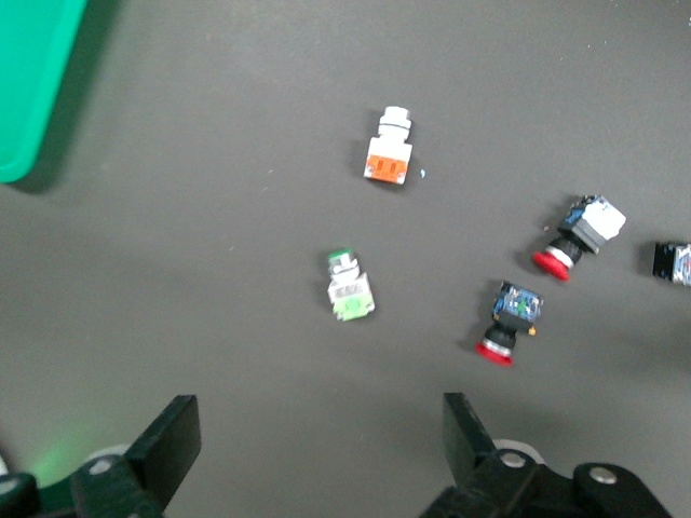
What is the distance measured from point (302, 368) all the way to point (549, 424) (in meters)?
0.268

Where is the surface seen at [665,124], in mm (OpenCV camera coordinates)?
(287, -126, 376)

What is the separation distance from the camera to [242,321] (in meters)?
0.434

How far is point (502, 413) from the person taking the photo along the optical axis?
0.441 meters

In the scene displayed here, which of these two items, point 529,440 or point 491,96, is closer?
point 491,96

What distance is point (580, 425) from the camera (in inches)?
17.30

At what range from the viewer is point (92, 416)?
46.7cm

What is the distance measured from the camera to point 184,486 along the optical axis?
481 mm

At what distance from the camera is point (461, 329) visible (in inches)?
16.70

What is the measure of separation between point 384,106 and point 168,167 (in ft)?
0.707

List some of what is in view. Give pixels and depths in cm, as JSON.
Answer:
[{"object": "green-topped button", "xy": [348, 290], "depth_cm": 39.3}, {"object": "orange-topped white button", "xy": [389, 151], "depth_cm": 36.5}]

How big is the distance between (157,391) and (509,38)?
1.632 ft

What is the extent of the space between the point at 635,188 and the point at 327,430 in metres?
0.391

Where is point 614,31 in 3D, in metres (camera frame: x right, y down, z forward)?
(0.232, -0.203, 0.362)

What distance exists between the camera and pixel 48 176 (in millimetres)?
412

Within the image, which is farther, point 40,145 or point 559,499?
point 40,145

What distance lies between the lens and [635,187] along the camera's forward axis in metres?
0.388

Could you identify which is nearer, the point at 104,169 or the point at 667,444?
the point at 104,169
